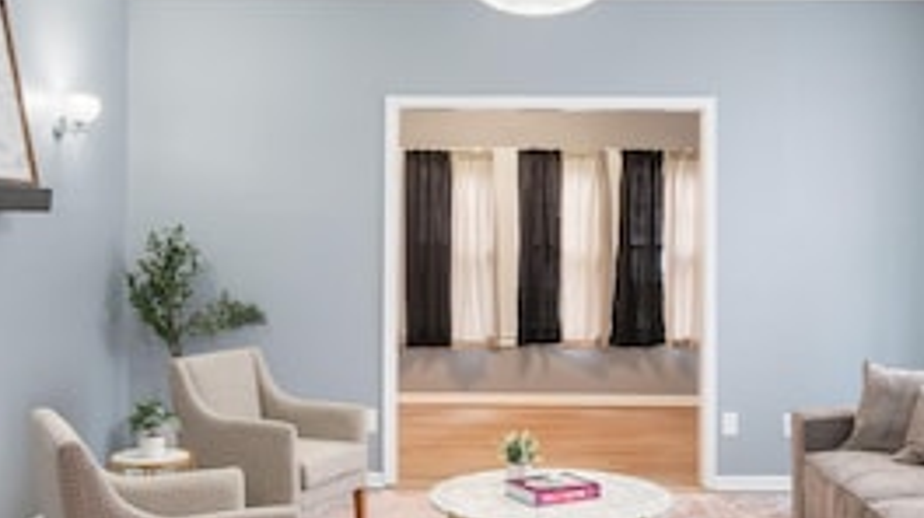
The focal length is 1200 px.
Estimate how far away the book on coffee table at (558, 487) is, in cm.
417.6
